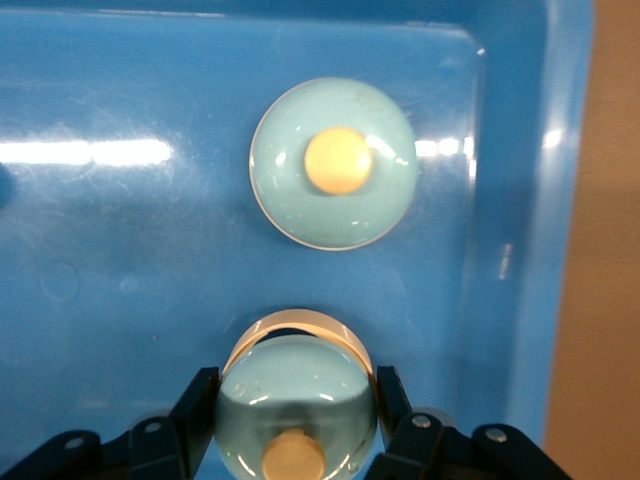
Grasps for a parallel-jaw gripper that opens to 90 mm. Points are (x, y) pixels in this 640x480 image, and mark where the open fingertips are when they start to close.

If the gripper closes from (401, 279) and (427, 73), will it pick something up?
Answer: No

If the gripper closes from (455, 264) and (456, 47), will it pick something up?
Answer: No

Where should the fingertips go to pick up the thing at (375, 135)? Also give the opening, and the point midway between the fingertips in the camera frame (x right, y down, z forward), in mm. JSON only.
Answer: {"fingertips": [[253, 87], [408, 245]], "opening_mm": 82, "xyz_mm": [4, -27, 144]}

